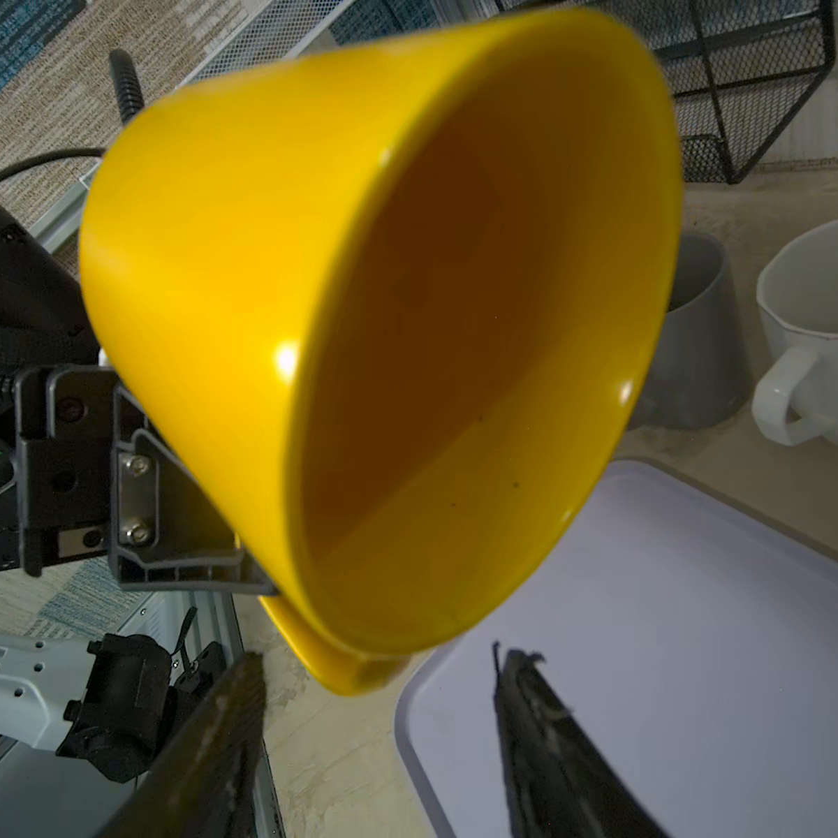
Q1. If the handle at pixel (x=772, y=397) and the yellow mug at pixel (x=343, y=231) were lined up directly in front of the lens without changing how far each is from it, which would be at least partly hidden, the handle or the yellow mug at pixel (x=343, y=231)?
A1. The handle.

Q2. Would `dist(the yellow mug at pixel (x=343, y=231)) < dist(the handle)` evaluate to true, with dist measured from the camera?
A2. Yes.

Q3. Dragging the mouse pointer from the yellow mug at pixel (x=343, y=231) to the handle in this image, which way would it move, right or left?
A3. Right.

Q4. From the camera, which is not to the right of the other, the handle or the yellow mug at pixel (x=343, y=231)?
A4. The yellow mug.

